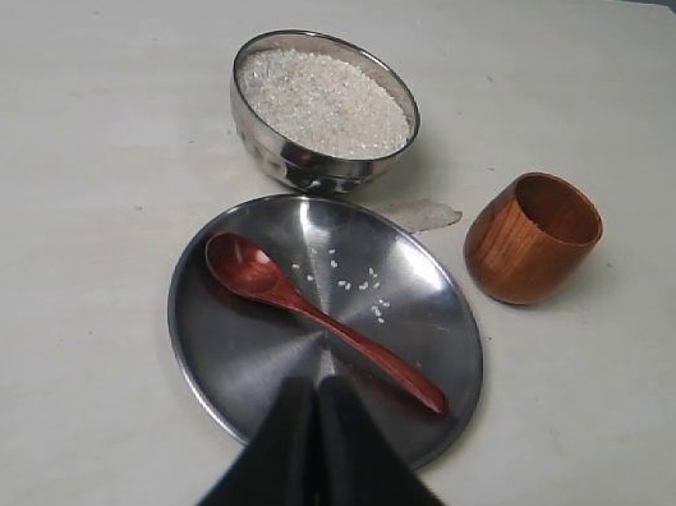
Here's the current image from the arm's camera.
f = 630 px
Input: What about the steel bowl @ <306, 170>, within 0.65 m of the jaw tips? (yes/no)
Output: yes
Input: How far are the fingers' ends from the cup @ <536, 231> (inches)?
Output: Around 13.2 in to the cup @ <536, 231>.
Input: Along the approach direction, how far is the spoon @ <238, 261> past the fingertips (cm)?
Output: Approx. 27.5 cm.
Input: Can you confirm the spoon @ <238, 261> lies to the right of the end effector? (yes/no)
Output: no
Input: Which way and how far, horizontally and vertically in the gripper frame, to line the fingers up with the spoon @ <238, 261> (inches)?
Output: Move the gripper 1.8 in to the left and 2.8 in down.
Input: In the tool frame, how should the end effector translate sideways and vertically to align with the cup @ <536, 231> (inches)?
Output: The in-plane displacement from the gripper axis to the cup @ <536, 231> amounts to 5.8 in to the right and 2.3 in down.
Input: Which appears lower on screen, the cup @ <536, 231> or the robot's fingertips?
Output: In the photo, the robot's fingertips appear lower than the cup @ <536, 231>.
